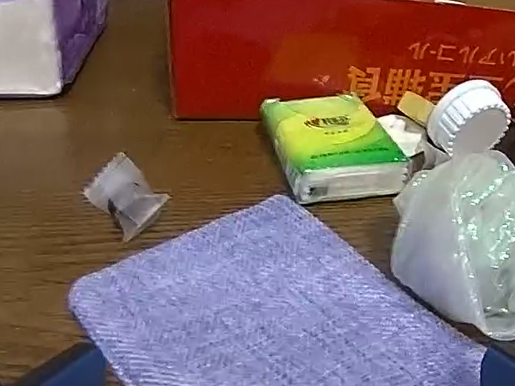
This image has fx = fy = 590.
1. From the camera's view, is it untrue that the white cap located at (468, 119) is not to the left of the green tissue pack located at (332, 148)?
No
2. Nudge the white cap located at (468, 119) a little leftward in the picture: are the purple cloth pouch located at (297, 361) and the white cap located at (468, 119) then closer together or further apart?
Closer together
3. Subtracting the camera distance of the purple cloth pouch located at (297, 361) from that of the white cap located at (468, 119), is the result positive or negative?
Positive
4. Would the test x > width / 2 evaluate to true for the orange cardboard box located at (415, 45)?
Yes
